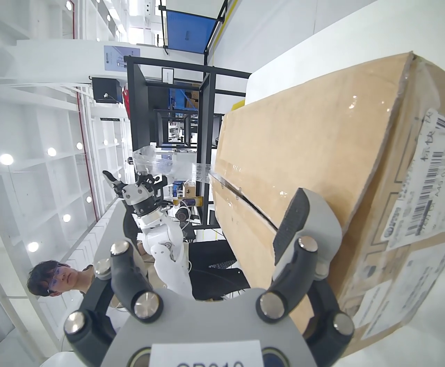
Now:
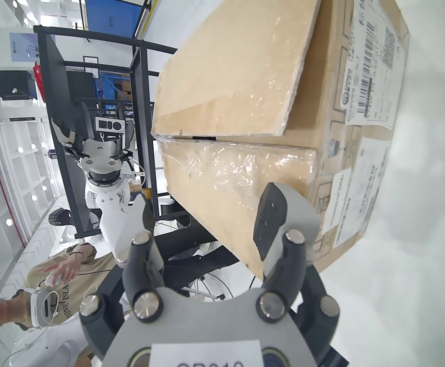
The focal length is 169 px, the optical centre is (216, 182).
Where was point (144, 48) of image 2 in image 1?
[214, 73]
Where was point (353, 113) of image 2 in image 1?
[399, 239]
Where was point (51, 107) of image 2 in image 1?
[135, 123]
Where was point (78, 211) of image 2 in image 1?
hidden
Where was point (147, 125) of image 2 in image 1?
[207, 142]
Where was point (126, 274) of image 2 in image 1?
on the gripper
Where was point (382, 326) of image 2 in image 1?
out of view
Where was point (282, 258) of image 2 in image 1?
on the gripper
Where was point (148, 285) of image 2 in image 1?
on the gripper
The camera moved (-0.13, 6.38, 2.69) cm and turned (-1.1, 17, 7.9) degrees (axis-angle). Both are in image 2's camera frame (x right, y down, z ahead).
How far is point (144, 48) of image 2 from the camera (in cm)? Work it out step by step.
Match in image 1: (214, 73)
Lens distortion: too large to triangulate
Depth ≈ 62.5 cm
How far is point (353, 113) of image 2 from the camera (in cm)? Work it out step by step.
Match in image 1: (399, 239)
Lens distortion: too large to triangulate
Depth ≈ 10.1 cm
